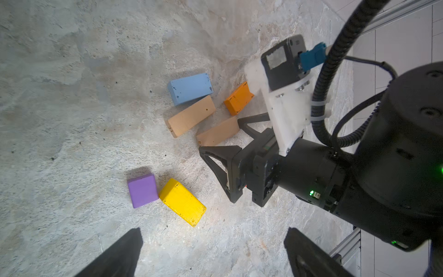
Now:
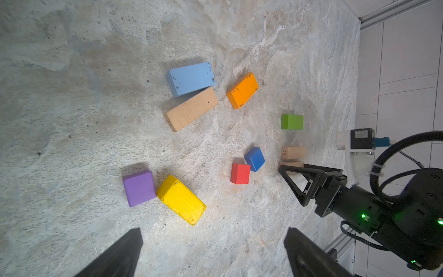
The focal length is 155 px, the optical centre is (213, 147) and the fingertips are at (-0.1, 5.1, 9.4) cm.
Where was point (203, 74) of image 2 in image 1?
[201, 84]
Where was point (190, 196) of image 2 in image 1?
[190, 198]
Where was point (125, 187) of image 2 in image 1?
[129, 189]
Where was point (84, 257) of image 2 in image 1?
[90, 256]
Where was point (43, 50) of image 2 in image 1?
[59, 67]
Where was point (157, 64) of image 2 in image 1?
[159, 76]
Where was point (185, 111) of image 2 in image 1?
[185, 118]
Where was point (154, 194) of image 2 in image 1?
[156, 196]
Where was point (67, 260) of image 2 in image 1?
[75, 259]
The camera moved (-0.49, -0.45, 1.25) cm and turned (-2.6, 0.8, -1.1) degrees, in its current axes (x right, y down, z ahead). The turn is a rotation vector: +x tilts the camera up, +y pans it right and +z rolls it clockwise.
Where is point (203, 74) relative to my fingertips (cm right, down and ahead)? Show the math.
Match in image 1: (201, 84)
Lens distortion: small
With the camera's turn undone = (201, 84) rotated by (2.6, -0.8, 1.1) degrees = (200, 75)
Disparity in x = 200 - 203 = -3 px, too small to triangulate
Estimated depth ~ 20.6 cm
Right of the camera ~ -1.4 cm
Down from the camera ~ -9.1 cm
From the fingertips = (right, down, depth) - fingertips = (-1.4, -9.1, 20.6) - (-0.1, 5.1, 9.4) = (-1.3, -14.2, 11.2) cm
Between the fingers? no
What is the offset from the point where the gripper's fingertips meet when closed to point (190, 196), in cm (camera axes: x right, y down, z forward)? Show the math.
Match in image 1: (190, 198)
Lens distortion: small
With the camera's turn undone = (190, 198) rotated by (2.6, -0.8, 1.1) degrees = (187, 190)
Disparity in y = 190 - 196 = -6 px, too small to triangulate
Estimated depth ~ 19.0 cm
Right of the camera ~ -2.9 cm
Down from the camera ~ 5.6 cm
From the fingertips = (right, down, depth) - fingertips = (-2.9, 5.6, 19.0) - (-0.1, 5.1, 9.4) = (-2.8, 0.5, 9.6) cm
Between the fingers? no
